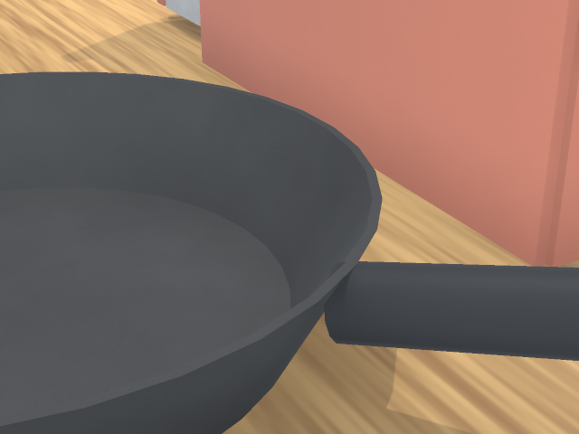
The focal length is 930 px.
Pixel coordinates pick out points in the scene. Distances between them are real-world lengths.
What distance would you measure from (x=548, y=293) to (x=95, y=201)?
0.211 meters

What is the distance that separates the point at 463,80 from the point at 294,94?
0.136 metres

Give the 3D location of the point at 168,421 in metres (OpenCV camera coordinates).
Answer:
(-0.027, 0.046, 0.209)

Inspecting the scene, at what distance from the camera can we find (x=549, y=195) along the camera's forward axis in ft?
1.043

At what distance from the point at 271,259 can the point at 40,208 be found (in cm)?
10.1

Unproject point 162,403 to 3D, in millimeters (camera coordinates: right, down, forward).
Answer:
(-27, 40, 199)

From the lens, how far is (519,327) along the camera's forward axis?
0.212m

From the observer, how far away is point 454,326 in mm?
219

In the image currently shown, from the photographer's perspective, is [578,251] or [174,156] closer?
[578,251]

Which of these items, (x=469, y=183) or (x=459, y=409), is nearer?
(x=459, y=409)

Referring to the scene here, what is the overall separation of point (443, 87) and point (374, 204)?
102 mm

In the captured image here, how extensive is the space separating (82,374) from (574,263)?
176 millimetres

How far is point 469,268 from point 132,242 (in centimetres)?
15.1

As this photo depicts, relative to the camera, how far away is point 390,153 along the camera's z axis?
1.300ft

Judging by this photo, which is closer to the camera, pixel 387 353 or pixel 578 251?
pixel 387 353

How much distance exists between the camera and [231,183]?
1.173 ft

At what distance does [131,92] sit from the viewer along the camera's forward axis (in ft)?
1.255

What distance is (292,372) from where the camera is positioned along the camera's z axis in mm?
271

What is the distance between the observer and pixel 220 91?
0.368 meters

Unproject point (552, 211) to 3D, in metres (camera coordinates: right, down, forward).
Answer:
(0.091, -0.002, 0.322)

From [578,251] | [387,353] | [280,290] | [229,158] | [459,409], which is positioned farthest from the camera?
[229,158]

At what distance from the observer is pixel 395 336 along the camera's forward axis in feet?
0.747

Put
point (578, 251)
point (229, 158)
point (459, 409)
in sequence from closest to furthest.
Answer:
point (459, 409) → point (578, 251) → point (229, 158)
